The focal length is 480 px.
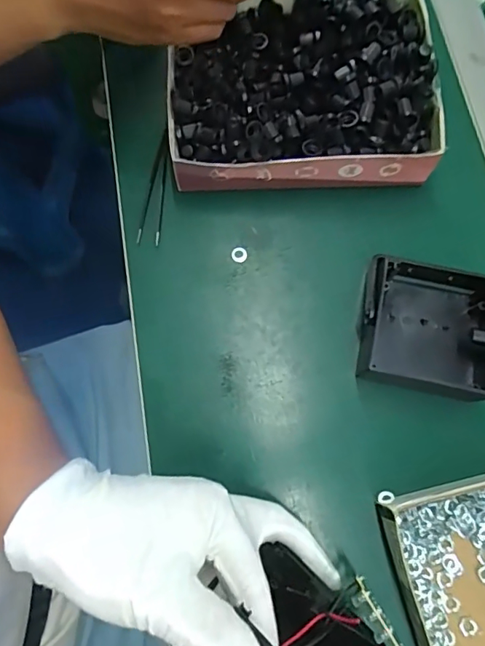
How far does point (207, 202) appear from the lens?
38.1cm

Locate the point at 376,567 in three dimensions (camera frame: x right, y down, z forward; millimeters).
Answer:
(89, 162, 323)

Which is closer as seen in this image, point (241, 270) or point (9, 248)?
point (241, 270)

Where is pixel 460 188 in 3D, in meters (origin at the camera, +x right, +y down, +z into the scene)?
(0.175, -0.109, 0.385)

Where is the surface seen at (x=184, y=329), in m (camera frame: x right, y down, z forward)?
(-0.043, 0.005, 0.355)

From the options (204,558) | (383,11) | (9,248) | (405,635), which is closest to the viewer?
(204,558)

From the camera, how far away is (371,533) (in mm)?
328

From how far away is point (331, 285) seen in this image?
36.3 cm

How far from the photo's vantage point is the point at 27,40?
0.994 feet

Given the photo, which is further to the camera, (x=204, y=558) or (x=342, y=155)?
(x=342, y=155)

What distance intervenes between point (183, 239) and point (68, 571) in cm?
23.9

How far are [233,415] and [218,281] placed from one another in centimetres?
10.0

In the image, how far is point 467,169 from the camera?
0.387 m

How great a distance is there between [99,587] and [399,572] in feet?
0.616

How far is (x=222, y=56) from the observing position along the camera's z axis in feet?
1.329

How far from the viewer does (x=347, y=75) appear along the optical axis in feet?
1.160

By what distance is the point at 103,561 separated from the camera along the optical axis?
0.214 meters

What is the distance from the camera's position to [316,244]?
369 mm

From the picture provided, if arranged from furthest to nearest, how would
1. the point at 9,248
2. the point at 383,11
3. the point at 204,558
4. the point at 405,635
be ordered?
the point at 9,248 > the point at 383,11 > the point at 405,635 > the point at 204,558

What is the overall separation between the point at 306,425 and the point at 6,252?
93.3 centimetres

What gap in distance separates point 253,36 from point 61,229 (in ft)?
2.691

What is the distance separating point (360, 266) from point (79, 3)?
0.252 meters
